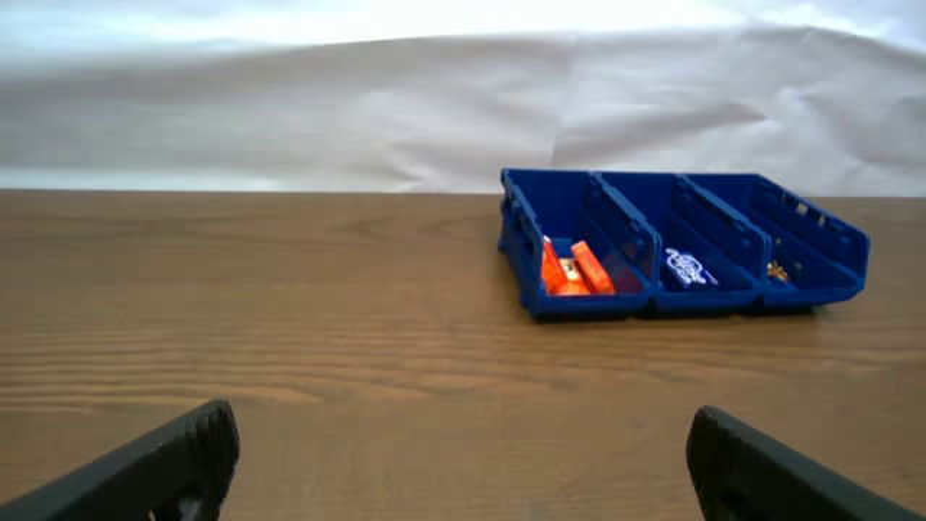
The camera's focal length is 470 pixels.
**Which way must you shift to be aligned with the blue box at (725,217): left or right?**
right

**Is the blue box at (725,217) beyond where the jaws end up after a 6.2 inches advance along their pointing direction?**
yes

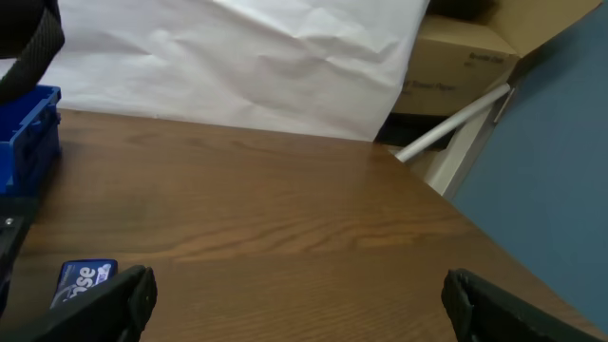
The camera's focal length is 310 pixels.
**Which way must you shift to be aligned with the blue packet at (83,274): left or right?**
left

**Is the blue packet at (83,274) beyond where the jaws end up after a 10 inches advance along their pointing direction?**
no

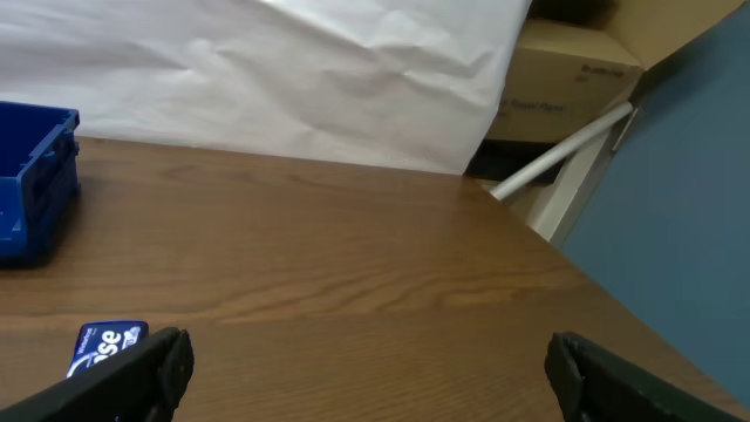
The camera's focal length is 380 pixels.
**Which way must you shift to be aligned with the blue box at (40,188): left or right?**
left

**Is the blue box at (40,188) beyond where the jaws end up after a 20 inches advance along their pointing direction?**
no

